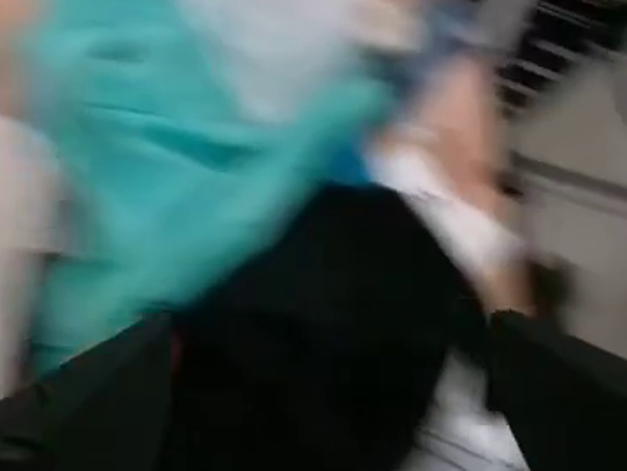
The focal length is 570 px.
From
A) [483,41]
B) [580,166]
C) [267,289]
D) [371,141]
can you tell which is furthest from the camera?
[580,166]

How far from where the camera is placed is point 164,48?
419mm

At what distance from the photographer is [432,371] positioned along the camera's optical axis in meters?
0.43

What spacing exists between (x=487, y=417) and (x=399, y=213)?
172 mm

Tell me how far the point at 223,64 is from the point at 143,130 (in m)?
0.10

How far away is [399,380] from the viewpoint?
415mm

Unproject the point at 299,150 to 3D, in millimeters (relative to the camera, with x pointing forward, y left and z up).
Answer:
(468, 12, 70)

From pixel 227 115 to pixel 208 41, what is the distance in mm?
60

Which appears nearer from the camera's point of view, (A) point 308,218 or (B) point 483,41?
(A) point 308,218

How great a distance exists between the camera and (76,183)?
1.216ft

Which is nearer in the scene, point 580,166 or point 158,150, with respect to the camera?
point 158,150

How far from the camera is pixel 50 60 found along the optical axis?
39.0 centimetres

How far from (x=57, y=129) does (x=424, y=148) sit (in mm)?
369

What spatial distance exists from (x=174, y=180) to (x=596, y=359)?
33.4 cm

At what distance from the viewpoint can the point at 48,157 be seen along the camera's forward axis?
0.38 meters

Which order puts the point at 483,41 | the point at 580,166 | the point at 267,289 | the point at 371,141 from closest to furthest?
1. the point at 267,289
2. the point at 371,141
3. the point at 483,41
4. the point at 580,166

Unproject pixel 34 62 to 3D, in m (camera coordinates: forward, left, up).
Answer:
(0.391, 0.197, 0.122)

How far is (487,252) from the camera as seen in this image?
56.8 cm

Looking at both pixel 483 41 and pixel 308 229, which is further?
pixel 483 41

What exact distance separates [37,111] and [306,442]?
28.8 cm

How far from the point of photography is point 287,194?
44.7 cm

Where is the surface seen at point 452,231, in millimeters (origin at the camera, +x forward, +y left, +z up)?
(557, -133, 4)

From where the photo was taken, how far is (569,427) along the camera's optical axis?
0.274 ft
